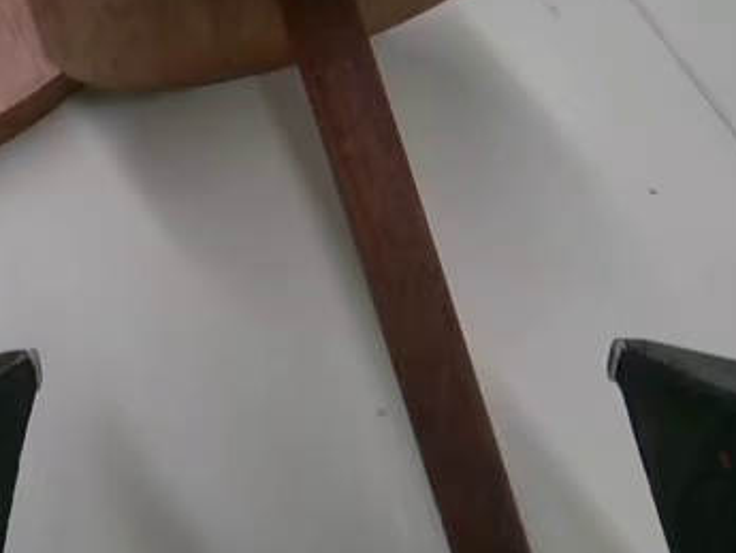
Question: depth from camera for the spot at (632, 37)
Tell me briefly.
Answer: 234 mm, roughly.

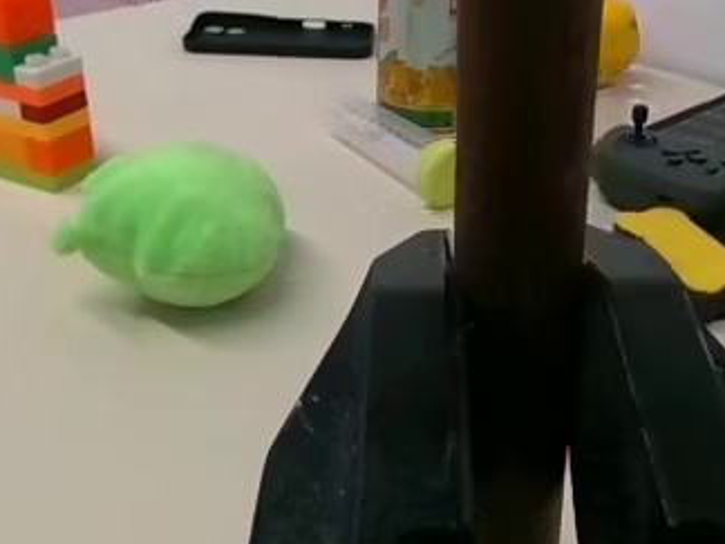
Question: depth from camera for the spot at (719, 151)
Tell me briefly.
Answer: 437 mm, roughly.

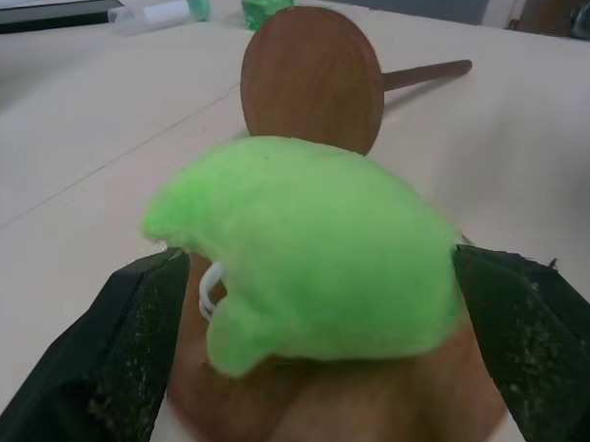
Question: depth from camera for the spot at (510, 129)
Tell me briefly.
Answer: 281 mm, roughly.

